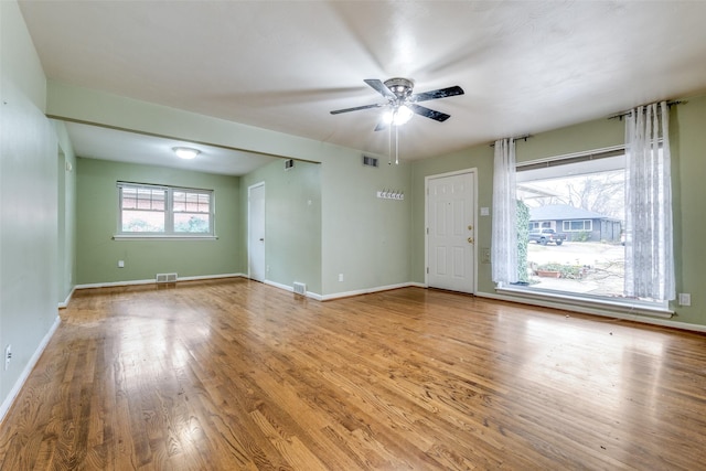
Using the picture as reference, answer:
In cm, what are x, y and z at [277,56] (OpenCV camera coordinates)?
(-62, -146, 244)

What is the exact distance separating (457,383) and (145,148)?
19.1 ft

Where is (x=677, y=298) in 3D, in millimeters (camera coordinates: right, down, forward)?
(3584, 694, 3301)

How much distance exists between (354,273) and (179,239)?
4293 millimetres

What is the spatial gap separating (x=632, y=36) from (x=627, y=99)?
4.60ft

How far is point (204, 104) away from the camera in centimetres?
332

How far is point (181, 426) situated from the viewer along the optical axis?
1656 mm

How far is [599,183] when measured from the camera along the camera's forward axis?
3.98 m

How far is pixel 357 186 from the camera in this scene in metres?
5.27

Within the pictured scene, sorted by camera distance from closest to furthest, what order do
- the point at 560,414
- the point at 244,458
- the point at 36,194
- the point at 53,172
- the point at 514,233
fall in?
the point at 244,458
the point at 560,414
the point at 36,194
the point at 53,172
the point at 514,233

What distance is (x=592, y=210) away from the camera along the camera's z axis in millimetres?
4039

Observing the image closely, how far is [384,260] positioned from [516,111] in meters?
3.17

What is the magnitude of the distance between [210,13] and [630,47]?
3110 mm

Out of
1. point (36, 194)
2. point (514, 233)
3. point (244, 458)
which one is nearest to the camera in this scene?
point (244, 458)

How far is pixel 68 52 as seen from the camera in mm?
2391

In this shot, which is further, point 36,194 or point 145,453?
point 36,194

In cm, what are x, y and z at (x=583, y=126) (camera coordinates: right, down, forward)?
(303, -144, 394)

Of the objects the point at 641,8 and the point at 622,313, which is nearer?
the point at 641,8

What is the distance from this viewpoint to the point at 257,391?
2039 mm

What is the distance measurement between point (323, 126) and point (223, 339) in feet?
9.39

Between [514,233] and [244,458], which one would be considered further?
[514,233]

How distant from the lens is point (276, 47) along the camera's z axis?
91.4 inches

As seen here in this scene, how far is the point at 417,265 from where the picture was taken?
6.06 meters
